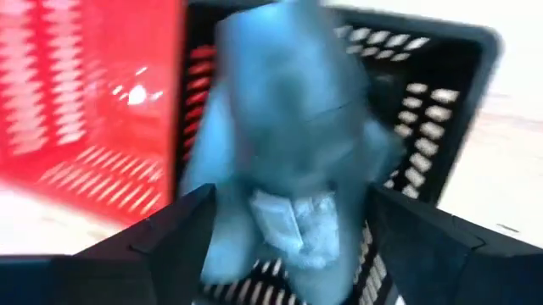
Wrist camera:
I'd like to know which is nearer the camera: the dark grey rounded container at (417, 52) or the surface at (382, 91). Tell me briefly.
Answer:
The dark grey rounded container at (417, 52).
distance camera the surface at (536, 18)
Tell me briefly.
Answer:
Its depth is about 11.8 cm.
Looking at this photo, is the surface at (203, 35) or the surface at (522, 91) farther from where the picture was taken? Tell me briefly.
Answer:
The surface at (522, 91) is the farther one.
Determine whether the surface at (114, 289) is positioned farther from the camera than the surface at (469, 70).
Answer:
no
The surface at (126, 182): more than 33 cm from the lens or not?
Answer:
no
